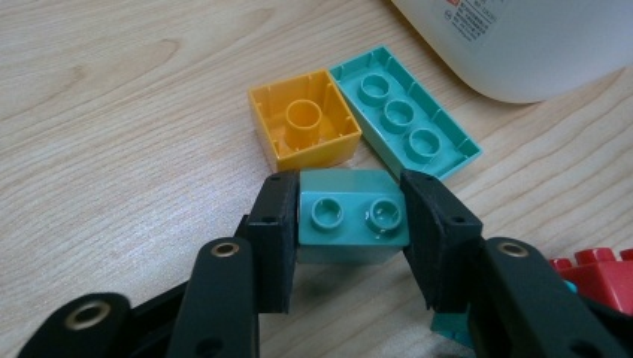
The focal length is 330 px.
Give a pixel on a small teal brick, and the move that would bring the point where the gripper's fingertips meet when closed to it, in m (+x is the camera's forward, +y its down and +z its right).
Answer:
[351, 220], offset (-0.031, 0.003, -0.001)

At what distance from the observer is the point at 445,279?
0.074 metres

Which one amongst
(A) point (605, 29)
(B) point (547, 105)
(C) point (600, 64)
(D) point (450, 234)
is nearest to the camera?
(D) point (450, 234)

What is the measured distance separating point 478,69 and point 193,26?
0.435 ft

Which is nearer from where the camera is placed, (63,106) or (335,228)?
(335,228)

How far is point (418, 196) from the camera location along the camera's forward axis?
0.083 metres

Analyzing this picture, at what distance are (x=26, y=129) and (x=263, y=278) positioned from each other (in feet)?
0.402

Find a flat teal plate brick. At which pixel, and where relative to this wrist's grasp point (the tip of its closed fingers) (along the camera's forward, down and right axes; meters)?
(400, 112), offset (0.023, -0.036, 0.026)

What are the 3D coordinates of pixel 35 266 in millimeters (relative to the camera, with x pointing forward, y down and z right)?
(107, 29, -94)

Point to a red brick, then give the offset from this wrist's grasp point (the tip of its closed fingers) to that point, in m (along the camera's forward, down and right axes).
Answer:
(596, 272), offset (-0.021, 0.019, 0.070)

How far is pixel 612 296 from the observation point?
8.8 cm

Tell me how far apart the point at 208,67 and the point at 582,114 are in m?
0.180

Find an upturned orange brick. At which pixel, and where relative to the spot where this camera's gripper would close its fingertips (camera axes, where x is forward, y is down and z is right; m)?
[303,129], offset (-0.002, -0.025, -0.014)

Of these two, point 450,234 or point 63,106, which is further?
point 63,106

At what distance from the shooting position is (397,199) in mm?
88

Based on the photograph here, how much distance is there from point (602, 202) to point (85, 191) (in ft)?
0.681

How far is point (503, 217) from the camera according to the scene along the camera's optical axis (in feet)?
0.425

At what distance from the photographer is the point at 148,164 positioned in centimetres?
12.5

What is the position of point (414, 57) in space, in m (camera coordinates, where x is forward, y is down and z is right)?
(0.161, -0.061, 0.049)

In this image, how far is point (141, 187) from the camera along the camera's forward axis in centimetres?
12.1

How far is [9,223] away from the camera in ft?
0.366
